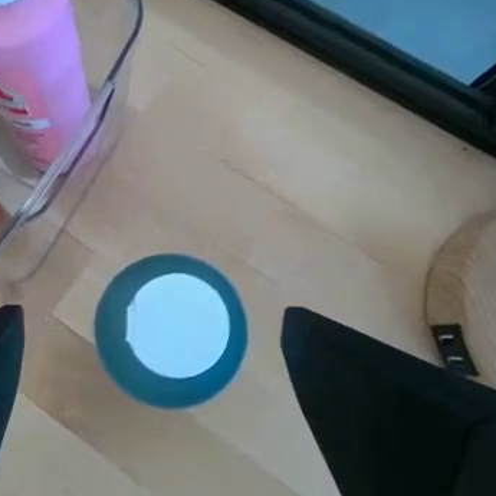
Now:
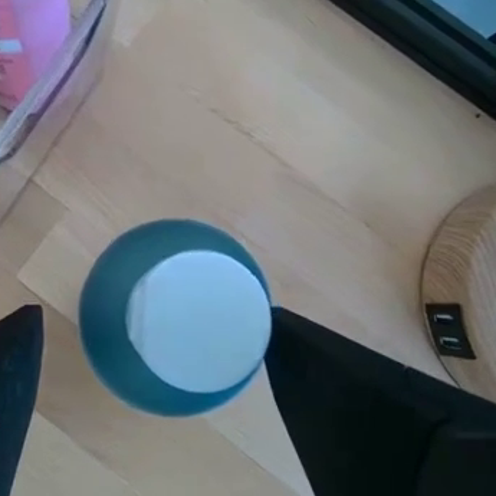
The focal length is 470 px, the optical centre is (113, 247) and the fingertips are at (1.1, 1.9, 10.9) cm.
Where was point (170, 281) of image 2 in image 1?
[154, 297]
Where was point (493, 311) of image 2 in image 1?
[492, 330]
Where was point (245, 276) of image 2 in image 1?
[207, 291]
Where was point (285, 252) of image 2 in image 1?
[295, 282]
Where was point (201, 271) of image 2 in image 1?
[176, 288]
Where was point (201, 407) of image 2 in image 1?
[191, 397]
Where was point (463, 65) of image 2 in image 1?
[446, 107]
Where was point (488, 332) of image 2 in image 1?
[488, 351]
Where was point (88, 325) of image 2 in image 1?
[100, 341]
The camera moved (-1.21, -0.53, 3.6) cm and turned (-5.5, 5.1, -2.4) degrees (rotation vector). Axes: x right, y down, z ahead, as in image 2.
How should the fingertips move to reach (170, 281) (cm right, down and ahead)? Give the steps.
Match in image 1: (154, 297)
Lens distortion: small
Corrected for the turn = (154, 297) rotated by (5.5, -5.1, 2.4) degrees = (111, 252)
Parallax in x = 111 − 170 = -59 px
Pixels from centre = 111 − 113 = -2 px
Depth = (focal length × move right − pixels from centre × move ahead) / parallax = (470 × (-1.21) − (-2) × 3.6) / (-59) = (-568.7 − (-7.2)) / (-59) = -561.5 / (-59) = 9.5 cm
Right of the camera = (x − centre x) × depth / focal length = (170 − 113) × 9.5 / 470 = 1.2 cm
Down from the camera = (y − centre y) × depth / focal length = (281 − 247) × 9.5 / 470 = 0.7 cm
Offset = (right, down, depth) − fingertips = (1.2, 0.7, 9.5) − (1.1, 1.9, 10.9) = (0.1, -1.2, -1.4) cm
Between the fingers? maybe
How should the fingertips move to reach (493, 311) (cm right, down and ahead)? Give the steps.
Match in image 1: (492, 330)
Lens distortion: small
Corrected for the turn = (492, 330) rotated by (5.5, -5.1, 2.4) degrees = (421, 294)
Parallax in x = 421 − 493 = -72 px
Pixels from centre = 421 − 113 = 308 px
Depth = (focal length × move right − pixels from centre × move ahead) / parallax = (470 × (-1.21) − 308 × 3.6) / (-72) = (-568.7 − 1108.8) / (-72) = -1677.5 / (-72) = 23.3 cm
Right of the camera ≈ 19.1 cm
Down from the camera ≈ 3.2 cm
Offset = (right, down, depth) − fingertips = (19.1, 3.2, 23.3) − (1.1, 1.9, 10.9) = (18.0, 1.3, 12.4) cm
Between the fingers? no
